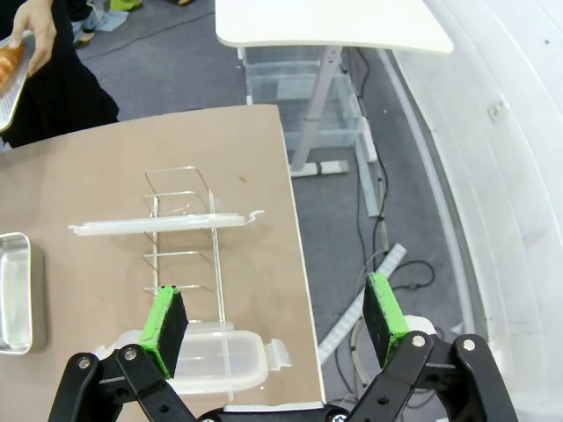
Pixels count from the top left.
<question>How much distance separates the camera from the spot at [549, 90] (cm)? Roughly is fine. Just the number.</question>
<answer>82</answer>
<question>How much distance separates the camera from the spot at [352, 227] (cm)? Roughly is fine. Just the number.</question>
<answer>156</answer>
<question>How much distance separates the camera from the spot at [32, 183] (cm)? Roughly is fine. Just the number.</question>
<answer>45</answer>
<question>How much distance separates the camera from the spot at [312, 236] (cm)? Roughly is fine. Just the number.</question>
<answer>151</answer>
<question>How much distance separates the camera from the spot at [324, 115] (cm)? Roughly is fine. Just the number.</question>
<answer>170</answer>
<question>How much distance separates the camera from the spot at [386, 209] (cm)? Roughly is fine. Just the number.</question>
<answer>161</answer>
